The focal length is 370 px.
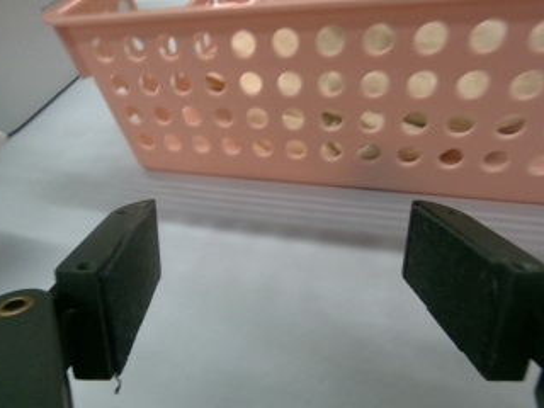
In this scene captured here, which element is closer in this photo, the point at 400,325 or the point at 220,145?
the point at 400,325

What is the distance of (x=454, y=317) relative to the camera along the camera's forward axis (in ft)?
0.272

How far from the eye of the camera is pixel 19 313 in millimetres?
59

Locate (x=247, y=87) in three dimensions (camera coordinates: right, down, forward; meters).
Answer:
(-0.010, -0.045, 0.141)

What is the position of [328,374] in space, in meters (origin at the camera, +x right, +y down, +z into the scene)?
(0.017, 0.053, 0.114)

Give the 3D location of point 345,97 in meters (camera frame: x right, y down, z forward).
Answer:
(0.026, -0.038, 0.135)

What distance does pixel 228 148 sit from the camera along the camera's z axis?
0.555ft

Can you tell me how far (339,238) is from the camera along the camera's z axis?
150 mm

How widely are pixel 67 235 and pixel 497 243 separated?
0.557 ft

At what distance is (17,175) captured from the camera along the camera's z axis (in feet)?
0.683

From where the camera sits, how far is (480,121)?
0.129 metres

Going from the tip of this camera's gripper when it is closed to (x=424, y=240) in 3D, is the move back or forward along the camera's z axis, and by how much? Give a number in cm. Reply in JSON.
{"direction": "back", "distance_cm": 1.7}

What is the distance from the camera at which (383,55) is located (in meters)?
0.120

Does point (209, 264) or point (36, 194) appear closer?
point (209, 264)

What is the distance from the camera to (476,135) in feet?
0.439

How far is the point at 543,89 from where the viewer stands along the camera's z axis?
11.7 centimetres

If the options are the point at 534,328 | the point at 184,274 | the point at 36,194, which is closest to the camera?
the point at 534,328

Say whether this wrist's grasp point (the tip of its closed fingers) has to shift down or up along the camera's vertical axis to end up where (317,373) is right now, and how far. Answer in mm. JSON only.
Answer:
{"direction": "down", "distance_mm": 46}

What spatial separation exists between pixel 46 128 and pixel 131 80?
0.133 meters

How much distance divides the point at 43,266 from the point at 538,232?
0.202 meters

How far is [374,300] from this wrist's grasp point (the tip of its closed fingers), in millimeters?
46

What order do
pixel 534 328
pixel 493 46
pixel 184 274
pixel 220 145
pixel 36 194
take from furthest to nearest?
pixel 36 194 → pixel 220 145 → pixel 184 274 → pixel 493 46 → pixel 534 328

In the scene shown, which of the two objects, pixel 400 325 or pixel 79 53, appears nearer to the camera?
pixel 400 325

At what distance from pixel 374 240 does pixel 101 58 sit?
0.435 feet

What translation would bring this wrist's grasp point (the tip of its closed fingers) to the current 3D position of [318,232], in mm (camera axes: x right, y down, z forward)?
(16, 5, 42)

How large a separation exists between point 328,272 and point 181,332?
5.8 cm

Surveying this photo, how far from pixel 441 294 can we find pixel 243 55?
0.099m
